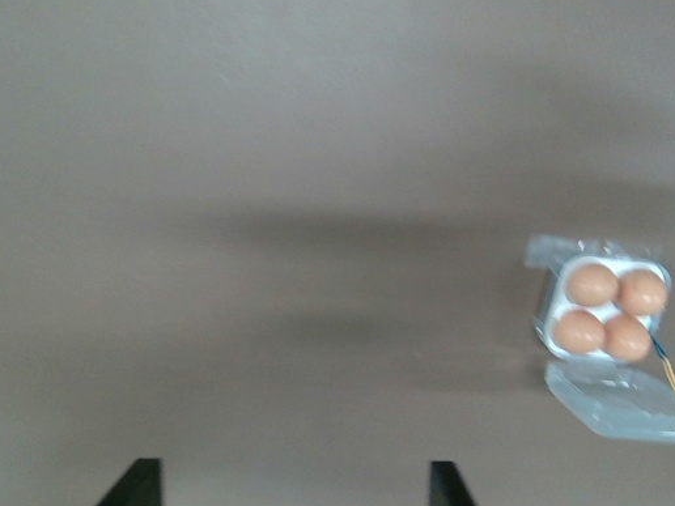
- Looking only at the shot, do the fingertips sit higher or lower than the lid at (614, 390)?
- Lower
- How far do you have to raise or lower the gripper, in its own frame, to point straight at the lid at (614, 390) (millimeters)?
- 58 mm down
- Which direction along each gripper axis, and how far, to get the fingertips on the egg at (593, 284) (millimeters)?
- 241 mm to the right, 38 mm up, 281 mm forward
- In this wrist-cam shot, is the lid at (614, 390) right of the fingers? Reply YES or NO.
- YES
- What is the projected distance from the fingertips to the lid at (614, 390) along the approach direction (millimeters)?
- Roughly 285 mm
